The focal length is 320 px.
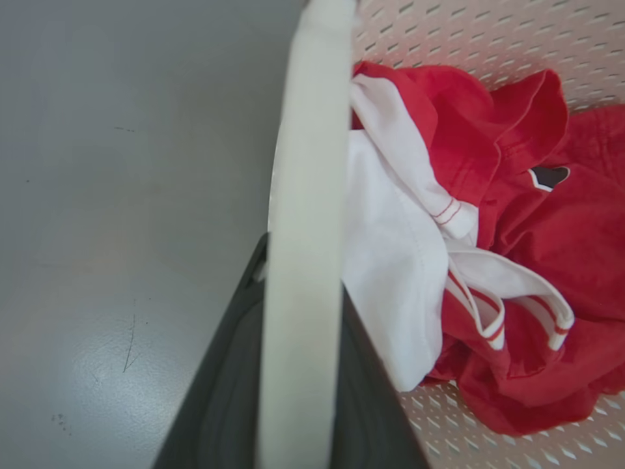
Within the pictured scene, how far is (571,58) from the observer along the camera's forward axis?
0.499ft

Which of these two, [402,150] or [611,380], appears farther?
[611,380]

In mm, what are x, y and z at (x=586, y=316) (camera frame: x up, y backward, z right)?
(-44, -180, 146)

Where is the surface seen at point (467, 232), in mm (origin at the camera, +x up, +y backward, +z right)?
(1, -146, 68)

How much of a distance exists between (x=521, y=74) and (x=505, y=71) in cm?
1.0

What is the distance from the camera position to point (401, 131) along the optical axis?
126 mm

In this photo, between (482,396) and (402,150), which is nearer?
(402,150)

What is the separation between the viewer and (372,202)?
0.131 metres

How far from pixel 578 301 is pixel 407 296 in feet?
0.387

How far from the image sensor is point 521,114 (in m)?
0.152

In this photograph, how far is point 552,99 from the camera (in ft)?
0.529

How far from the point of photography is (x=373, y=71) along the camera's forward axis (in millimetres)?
131

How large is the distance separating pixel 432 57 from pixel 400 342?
126 millimetres

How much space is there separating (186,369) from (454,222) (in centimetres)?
17.7

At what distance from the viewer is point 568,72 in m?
0.162

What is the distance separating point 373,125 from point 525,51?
0.086 metres

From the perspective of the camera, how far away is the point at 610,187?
0.186 m

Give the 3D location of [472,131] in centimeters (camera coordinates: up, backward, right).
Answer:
(4.6, -14.6, 7.1)

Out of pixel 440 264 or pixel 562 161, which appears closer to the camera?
pixel 440 264

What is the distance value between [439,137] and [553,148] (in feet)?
0.215

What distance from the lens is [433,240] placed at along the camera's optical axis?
0.449ft
